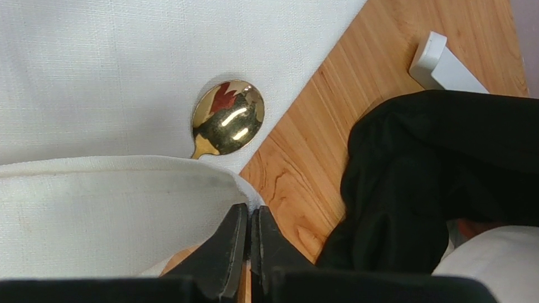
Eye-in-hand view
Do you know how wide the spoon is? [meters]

Around 0.041 m, I'd say.

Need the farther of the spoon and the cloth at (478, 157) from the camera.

Farther: the cloth

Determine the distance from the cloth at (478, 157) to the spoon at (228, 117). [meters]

It comes to 0.178 m.

